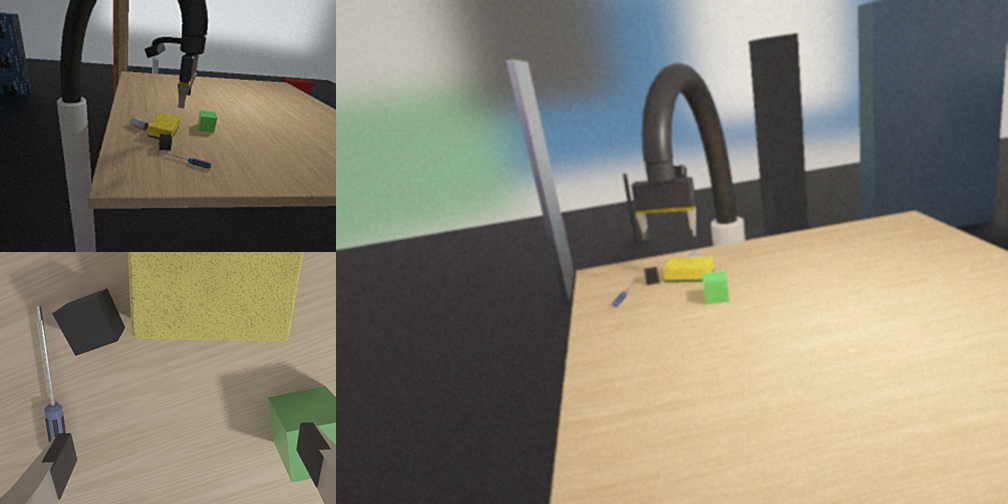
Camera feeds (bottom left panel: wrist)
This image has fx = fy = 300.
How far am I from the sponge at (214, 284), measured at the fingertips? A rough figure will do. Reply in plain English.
The gap between the jaw tips and the sponge at (214, 284) is about 10 centimeters.

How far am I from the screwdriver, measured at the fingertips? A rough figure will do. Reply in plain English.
The gap between the jaw tips and the screwdriver is about 15 centimeters.

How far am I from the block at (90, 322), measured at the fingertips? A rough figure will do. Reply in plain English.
The gap between the jaw tips and the block at (90, 322) is about 11 centimeters.

